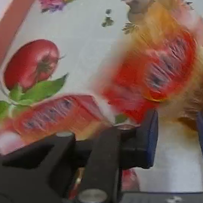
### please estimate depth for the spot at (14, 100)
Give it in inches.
10.6 inches

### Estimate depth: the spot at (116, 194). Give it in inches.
2.6 inches

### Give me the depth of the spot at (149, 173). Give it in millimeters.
194 millimeters

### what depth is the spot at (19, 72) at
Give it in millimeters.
287 millimeters

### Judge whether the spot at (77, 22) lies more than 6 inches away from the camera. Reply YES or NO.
YES

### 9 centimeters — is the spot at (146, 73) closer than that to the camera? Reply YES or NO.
NO

